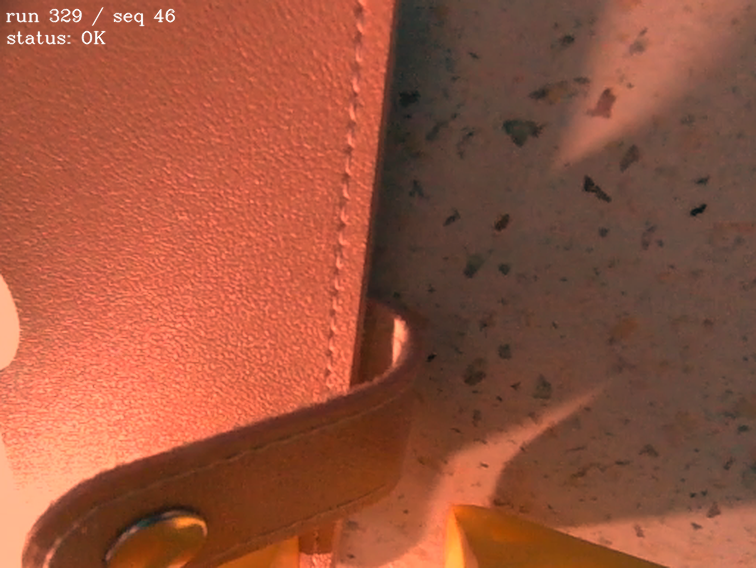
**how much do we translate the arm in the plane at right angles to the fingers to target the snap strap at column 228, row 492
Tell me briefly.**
The move is 1.5 cm left and 2.9 cm up.

